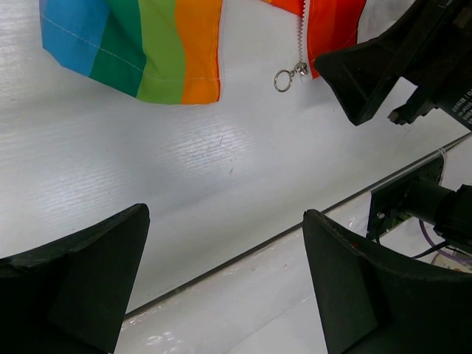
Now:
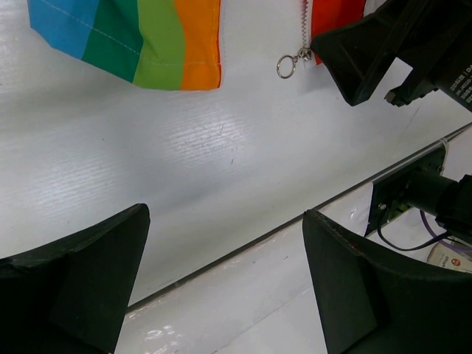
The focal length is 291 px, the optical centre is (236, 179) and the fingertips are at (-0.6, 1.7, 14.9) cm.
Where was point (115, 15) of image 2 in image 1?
[120, 36]
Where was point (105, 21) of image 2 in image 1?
[110, 41]
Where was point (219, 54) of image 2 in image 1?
[219, 70]
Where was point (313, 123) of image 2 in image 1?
[311, 135]
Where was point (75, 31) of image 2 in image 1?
[83, 51]
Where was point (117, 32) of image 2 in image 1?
[122, 51]
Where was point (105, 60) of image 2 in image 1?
[111, 76]
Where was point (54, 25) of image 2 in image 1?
[65, 46]
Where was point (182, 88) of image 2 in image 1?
[183, 102]
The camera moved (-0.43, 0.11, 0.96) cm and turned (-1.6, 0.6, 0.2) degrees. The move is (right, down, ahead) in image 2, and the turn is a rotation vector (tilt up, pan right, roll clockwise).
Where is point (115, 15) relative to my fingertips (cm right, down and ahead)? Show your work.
Match in image 1: (120, 36)
Lens distortion: small
Corrected for the turn = (120, 36) rotated by (1.6, -0.6, -0.2) degrees = (114, 26)
Shift in y = 26 − 15 = 11 px
Pixels from centre = 26 − 179 = -153 px
Depth = (focal length × move down − pixels from centre × move ahead) ÷ shift = (291 × 0.11 − (-153) × 0.96) ÷ 11 = (32.01 − (-146.88)) ÷ 11 = 178.89 ÷ 11 = 16.3 cm
Right of the camera ≈ -6.9 cm
Down from the camera ≈ -9.3 cm
From the fingertips = (right, down, depth) − fingertips = (-6.9, -9.3, 16.3) − (-0.6, 1.7, 14.9) = (-6.3, -11.0, 1.4) cm
Between the fingers? no
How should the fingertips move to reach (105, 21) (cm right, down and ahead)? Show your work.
Match in image 1: (110, 41)
Lens distortion: small
Corrected for the turn = (110, 41) rotated by (1.6, -0.6, -0.2) degrees = (104, 31)
Shift in y = 31 − 21 = 10 px
Pixels from centre = 31 − 179 = -148 px
Depth = (focal length × move down − pixels from centre × move ahead) ÷ shift = (291 × 0.11 − (-148) × 0.96) ÷ 10 = (32.01 − (-142.08)) ÷ 10 = 174.09 ÷ 10 = 17.4 cm
Right of the camera ≈ -8.0 cm
Down from the camera ≈ -9.6 cm
From the fingertips = (right, down, depth) − fingertips = (-8.0, -9.6, 17.4) − (-0.6, 1.7, 14.9) = (-7.4, -11.3, 2.5) cm
Between the fingers? no
